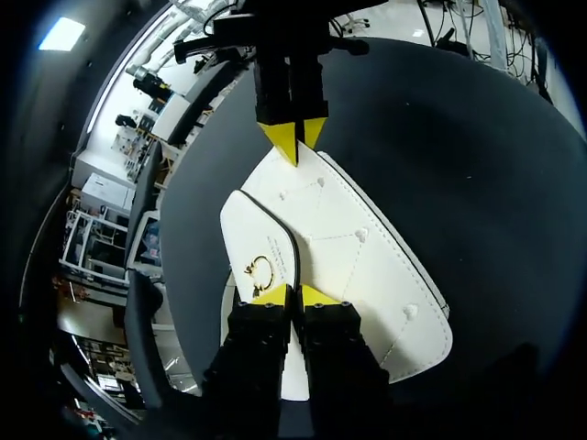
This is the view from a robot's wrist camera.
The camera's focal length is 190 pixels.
Need the closer of the surface at 406,357 and the surface at 300,215 to the camera. The surface at 406,357
what depth is the surface at 243,261 at
Roughly is fine. 15 centimeters
Where along the depth axis is the surface at 350,296, counting from the camera? Roughly is fine. 10 centimeters
What's the depth to the surface at 306,121? Roughly is fine. 13 centimeters
